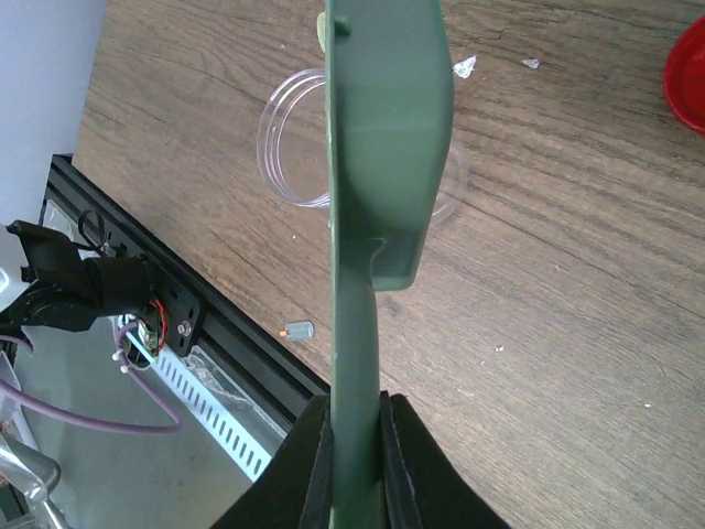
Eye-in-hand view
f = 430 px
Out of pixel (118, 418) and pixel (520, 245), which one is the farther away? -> That would be pixel (118, 418).
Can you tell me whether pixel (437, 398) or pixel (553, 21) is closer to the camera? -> Pixel (553, 21) is in front.
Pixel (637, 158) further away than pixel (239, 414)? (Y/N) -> N
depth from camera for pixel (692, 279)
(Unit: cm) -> I'd estimate 22.0 centimetres.
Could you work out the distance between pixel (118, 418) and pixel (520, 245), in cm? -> Around 52.1 centimetres.
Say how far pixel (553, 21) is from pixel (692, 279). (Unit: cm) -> The distance is about 16.6 centimetres.
